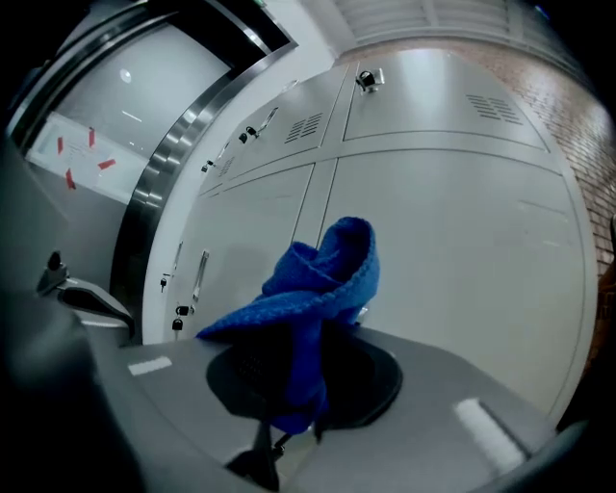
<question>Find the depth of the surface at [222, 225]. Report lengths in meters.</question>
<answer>0.257 meters, roughly.</answer>
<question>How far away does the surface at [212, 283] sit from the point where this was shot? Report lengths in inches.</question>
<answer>Around 8.8 inches.</answer>
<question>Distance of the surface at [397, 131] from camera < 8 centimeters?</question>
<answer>no</answer>
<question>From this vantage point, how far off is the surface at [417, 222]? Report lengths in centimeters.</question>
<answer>Close to 9.5 centimeters.</answer>
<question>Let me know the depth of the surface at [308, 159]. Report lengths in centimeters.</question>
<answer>Close to 18.1 centimeters.</answer>
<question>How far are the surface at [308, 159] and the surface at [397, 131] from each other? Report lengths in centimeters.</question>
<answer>About 11.6 centimeters.</answer>
